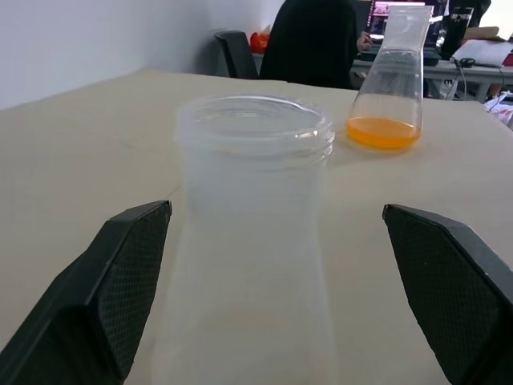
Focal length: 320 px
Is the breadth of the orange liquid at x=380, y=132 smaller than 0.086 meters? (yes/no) yes
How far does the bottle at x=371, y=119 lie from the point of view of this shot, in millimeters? It's 393 millimeters away.
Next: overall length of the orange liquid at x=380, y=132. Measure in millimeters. Probably 90 millimeters.
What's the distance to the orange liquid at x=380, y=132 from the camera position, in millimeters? Looks like 395 millimeters.
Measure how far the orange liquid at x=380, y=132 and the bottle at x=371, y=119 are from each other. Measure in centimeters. Just about 2.0 centimeters.
